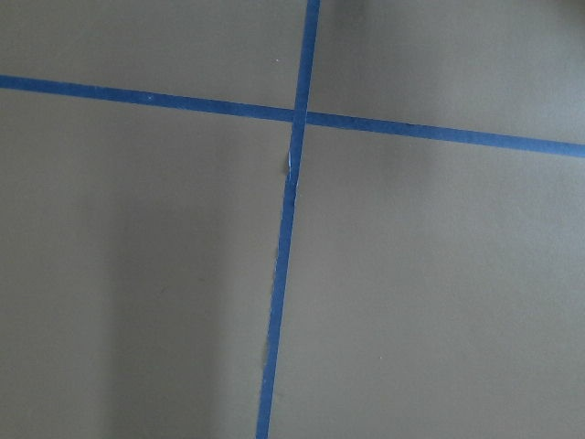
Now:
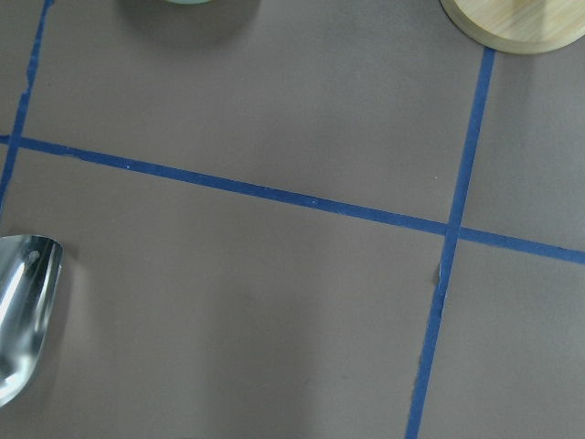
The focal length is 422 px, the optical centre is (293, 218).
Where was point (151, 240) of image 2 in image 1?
out of view
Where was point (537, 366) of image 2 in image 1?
[391, 245]
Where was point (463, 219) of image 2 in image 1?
[309, 104]
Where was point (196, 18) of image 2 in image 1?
out of view
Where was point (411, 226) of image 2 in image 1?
[256, 115]
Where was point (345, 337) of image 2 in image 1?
[198, 239]
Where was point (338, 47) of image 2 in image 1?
out of view
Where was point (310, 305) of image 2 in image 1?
[158, 209]
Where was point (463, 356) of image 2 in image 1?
[320, 244]
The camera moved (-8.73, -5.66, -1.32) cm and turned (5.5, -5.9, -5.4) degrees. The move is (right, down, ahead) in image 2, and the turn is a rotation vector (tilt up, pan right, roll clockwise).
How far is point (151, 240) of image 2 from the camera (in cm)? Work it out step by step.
Same point in image 1: out of view, so can't triangulate
Depth ≈ 37.5 cm
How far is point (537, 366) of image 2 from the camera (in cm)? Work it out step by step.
Same point in image 1: (391, 245)
Lens distortion: small
Corrected for the turn = (391, 245) rotated by (-5.5, 5.9, 5.4) degrees = (434, 299)
Parallax in x = 434 - 537 = -103 px
Pixels from centre = 434 - 293 = 141 px
Depth = (focal length · move right - pixels from centre · move ahead) / parallax = (422 · (-8.73) - 141 · (-1.32)) / (-103) = (-3684.06 - (-186.12)) / (-103) = -3497.94 / (-103) = 34.0 cm
